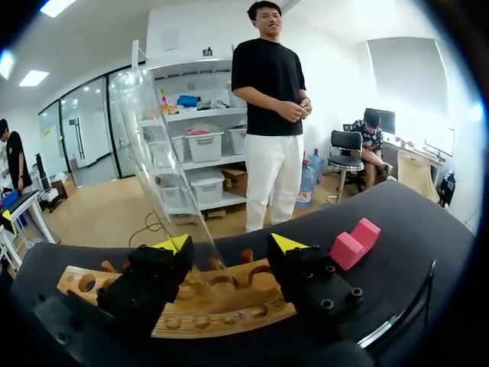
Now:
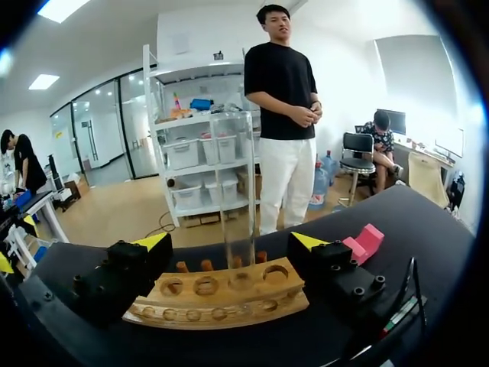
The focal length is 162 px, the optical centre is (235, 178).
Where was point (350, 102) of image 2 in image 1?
[338, 101]
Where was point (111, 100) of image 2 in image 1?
[99, 98]
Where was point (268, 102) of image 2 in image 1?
[255, 98]
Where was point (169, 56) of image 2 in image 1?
[158, 52]
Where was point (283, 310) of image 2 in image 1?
[274, 316]
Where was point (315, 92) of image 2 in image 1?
[303, 88]
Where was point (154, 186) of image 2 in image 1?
[140, 185]
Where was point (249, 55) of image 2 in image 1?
[237, 50]
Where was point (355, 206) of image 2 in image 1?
[344, 203]
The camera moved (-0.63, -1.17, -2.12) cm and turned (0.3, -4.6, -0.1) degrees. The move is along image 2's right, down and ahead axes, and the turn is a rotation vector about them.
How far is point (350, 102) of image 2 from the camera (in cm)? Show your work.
In image 1: (338, 101)
Lens distortion: too large to triangulate
Estimated depth: about 175.9 cm
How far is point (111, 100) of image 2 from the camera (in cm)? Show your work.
In image 1: (99, 98)
Lens distortion: too large to triangulate
Estimated depth: about 243.2 cm
